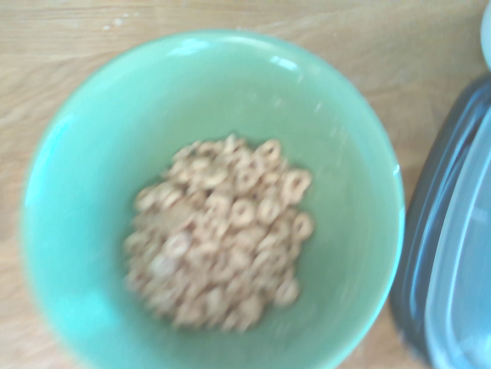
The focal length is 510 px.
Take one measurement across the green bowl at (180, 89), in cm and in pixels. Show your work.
Physical span ≈ 16.0 cm
Opposite edges: (24, 218), (403, 218)
Span in pixels = 403 − 24 = 379 px
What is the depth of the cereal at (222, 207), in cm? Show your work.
Physical span ≈ 10.3 cm
Opposite edges: (206, 327), (232, 134)
Span in pixels = √((232 − 206)² + (327 − 134)²) = 195 px
Distance = focal length × physical span / span in pixels = 510 × 10.3 / 195 = 26.9 cm
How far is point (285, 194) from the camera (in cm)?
27.6
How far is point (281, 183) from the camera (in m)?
0.278
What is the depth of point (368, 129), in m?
0.222
